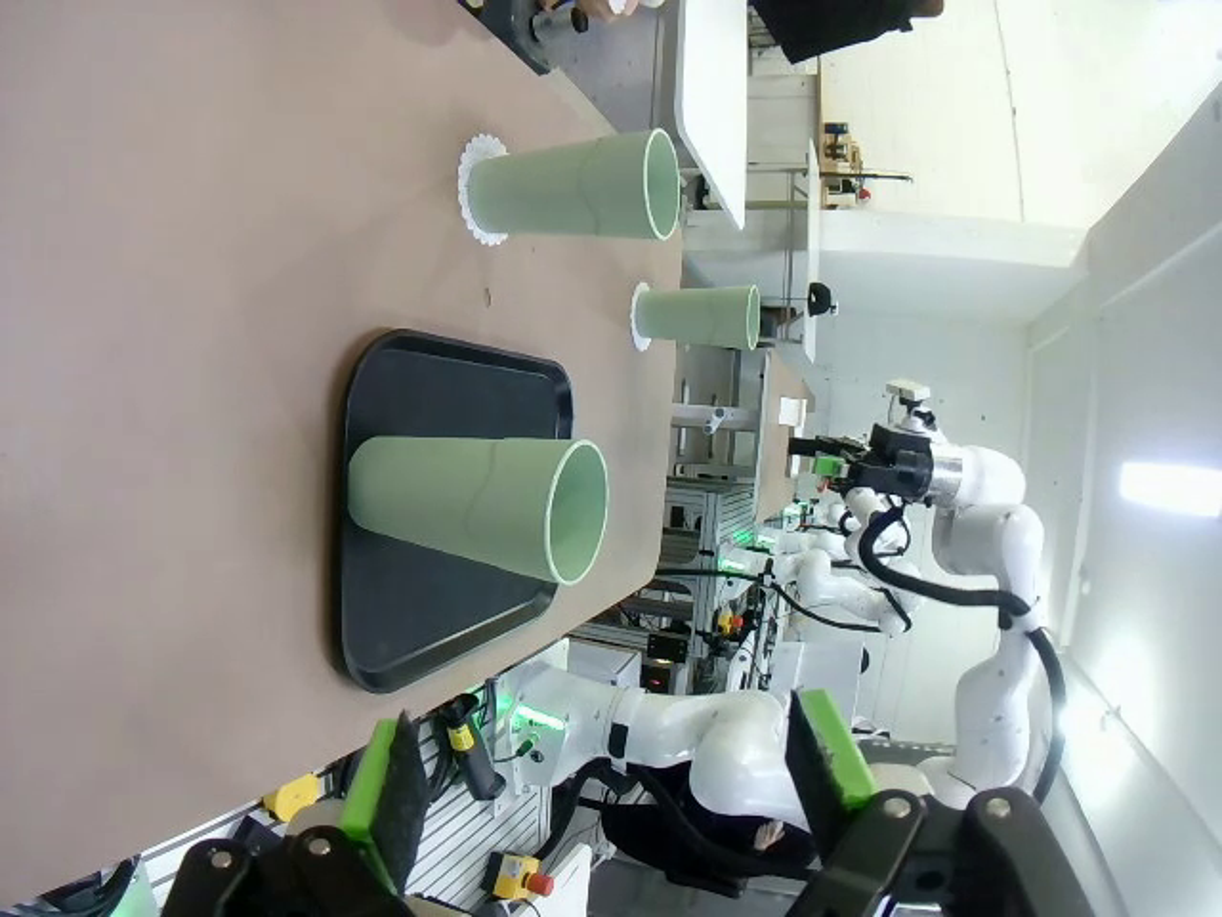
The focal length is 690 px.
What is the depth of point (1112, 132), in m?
3.114
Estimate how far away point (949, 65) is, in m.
3.632
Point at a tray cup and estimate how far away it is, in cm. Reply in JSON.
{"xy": [480, 505], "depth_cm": 38.4}
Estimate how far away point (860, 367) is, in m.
5.090
